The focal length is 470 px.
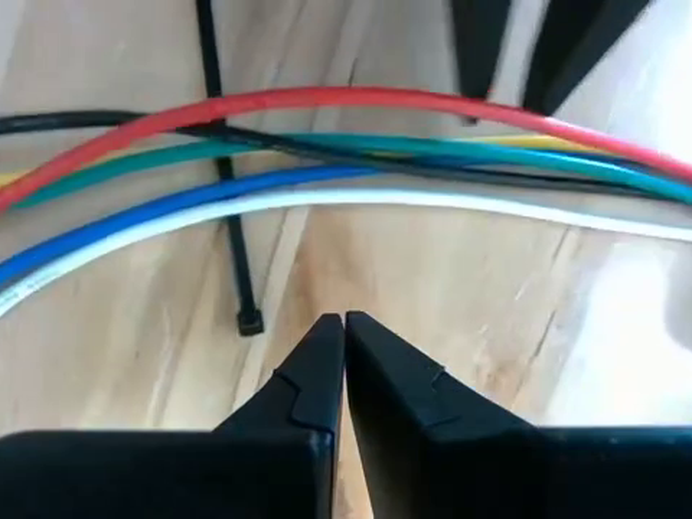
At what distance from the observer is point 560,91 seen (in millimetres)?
112

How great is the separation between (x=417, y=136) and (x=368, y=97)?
25 millimetres

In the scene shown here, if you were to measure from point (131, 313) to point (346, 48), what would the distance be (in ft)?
0.285

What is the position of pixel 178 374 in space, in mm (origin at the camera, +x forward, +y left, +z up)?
(118, 43, -30)

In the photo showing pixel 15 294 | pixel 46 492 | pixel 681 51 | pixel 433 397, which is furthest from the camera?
pixel 681 51

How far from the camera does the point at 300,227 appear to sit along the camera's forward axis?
12.3 cm

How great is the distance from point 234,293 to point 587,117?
11.6cm

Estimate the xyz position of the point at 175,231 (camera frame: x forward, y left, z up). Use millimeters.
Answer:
(114, 43, 7)

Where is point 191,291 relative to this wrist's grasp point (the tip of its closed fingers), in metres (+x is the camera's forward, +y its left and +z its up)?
(0.007, 0.042, 0.010)

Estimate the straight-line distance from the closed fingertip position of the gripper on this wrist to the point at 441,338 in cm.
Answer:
3.7

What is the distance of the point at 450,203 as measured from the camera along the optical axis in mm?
132

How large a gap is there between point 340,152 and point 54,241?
0.073m

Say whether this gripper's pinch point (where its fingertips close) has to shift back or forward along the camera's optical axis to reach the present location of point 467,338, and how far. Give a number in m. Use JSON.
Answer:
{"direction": "forward", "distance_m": 0.030}

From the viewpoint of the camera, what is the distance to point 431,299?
5.33 inches

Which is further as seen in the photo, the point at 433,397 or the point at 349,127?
the point at 349,127

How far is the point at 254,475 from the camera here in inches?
1.31

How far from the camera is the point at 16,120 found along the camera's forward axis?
0.328 feet

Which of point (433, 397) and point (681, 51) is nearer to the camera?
point (433, 397)

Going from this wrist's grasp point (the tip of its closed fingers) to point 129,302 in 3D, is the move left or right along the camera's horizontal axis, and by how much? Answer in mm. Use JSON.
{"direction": "left", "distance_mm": 57}

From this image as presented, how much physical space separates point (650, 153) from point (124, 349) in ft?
0.510

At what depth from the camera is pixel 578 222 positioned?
145 millimetres

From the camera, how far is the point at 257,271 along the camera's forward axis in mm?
121

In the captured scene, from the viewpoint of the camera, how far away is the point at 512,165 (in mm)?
138

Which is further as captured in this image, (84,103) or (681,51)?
(681,51)

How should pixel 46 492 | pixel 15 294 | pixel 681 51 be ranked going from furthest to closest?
pixel 681 51
pixel 15 294
pixel 46 492

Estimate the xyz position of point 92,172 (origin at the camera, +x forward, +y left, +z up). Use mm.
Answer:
(105, 59, 20)

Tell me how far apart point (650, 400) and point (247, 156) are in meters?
0.150
